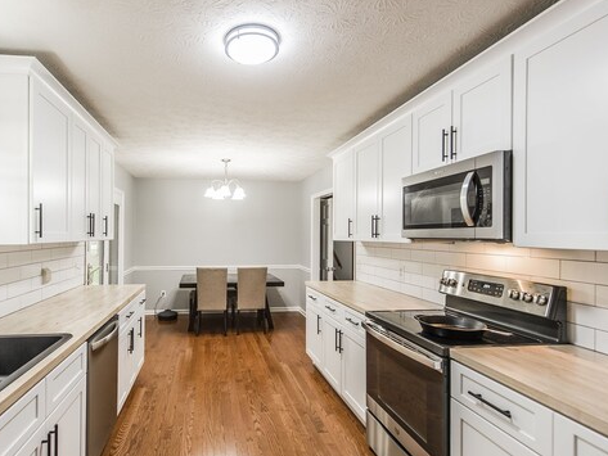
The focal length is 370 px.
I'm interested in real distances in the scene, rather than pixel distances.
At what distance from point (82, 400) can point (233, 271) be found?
4.53 metres

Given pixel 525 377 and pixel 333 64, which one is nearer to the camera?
pixel 525 377

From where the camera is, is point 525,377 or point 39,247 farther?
point 39,247

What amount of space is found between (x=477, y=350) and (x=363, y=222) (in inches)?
69.9

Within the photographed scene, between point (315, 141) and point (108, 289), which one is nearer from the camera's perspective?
point (108, 289)

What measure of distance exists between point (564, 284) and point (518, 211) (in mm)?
426

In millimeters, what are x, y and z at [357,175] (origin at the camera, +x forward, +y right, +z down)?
(3434, 472, -469)

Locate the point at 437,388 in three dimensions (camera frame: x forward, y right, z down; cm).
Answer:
(167, 58, 71)

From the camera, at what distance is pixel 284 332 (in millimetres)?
5245

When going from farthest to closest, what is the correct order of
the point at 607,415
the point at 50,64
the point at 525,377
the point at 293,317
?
the point at 293,317 > the point at 50,64 > the point at 525,377 > the point at 607,415

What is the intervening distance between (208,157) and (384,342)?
3.40 m

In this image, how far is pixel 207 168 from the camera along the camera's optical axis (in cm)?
539

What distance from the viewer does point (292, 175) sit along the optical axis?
604 centimetres

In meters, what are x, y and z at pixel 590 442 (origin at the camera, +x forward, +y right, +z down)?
(1.09, 0.80, 0.60)

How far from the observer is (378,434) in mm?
2193

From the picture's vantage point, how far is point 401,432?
195 centimetres

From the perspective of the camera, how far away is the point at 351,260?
15.7 feet

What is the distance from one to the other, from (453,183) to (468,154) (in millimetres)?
167

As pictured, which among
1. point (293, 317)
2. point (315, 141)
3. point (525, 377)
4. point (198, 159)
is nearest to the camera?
point (525, 377)

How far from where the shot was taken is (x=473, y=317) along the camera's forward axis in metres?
2.21

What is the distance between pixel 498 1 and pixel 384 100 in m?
1.16

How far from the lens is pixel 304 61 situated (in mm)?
2196

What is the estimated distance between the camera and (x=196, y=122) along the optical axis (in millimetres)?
3254
